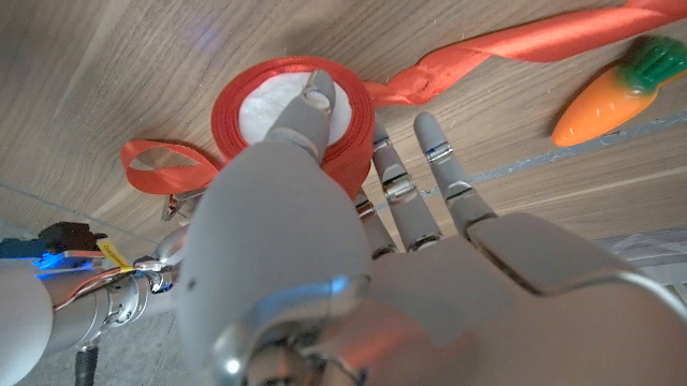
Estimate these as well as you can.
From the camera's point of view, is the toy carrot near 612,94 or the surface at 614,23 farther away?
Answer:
the toy carrot near 612,94
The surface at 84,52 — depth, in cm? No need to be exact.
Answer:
about 23 cm
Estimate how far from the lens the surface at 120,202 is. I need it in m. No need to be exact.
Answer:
about 0.45 m
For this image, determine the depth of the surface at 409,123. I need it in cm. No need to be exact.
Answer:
about 26 cm
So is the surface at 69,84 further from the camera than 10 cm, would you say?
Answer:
yes
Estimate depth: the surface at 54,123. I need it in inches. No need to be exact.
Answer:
about 12 in
